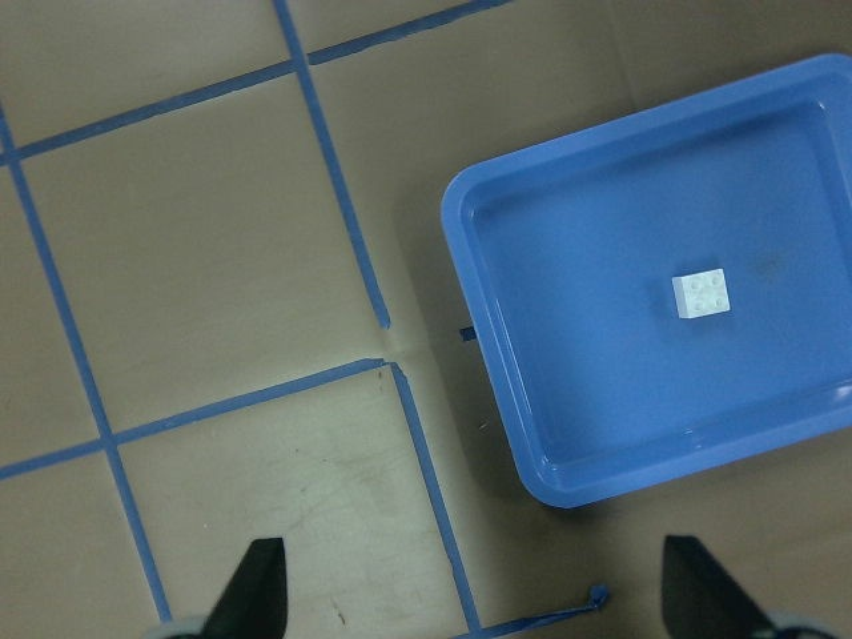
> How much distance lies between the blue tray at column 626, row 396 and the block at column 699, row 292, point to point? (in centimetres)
about 9.7cm
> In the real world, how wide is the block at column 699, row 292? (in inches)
about 1.5in
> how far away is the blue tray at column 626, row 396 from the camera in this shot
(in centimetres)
about 48.8cm
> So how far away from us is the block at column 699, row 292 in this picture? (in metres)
about 0.463m
